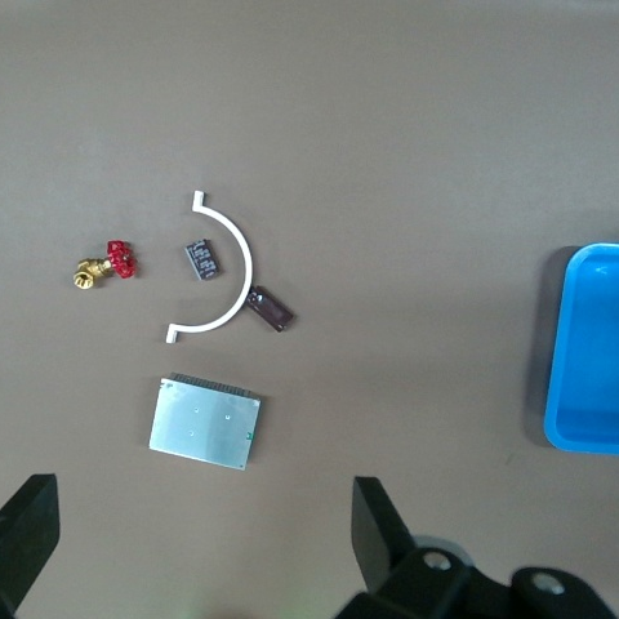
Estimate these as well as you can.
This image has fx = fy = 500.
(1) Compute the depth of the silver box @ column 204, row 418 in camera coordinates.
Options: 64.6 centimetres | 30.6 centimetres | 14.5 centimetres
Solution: 64.6 centimetres
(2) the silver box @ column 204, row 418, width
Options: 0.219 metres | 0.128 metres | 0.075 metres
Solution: 0.128 metres
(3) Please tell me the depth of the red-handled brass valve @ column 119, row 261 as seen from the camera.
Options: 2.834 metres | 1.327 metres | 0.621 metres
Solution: 0.621 metres
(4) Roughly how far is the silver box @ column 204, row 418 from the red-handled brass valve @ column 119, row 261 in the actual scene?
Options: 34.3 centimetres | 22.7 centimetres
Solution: 22.7 centimetres
